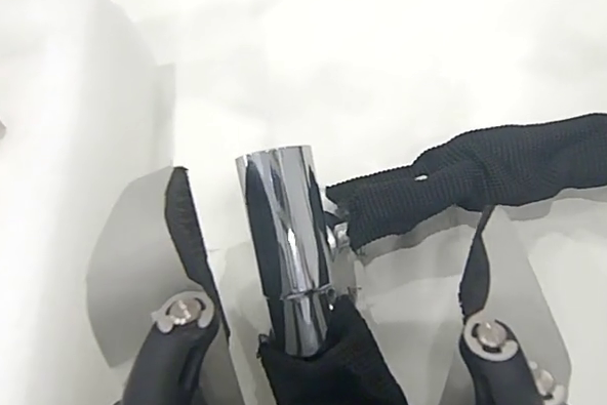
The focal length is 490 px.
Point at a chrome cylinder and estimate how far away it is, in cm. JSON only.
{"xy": [286, 242], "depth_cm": 11.0}
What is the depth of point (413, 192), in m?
0.142
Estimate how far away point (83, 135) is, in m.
0.149
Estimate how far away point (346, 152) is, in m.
0.170
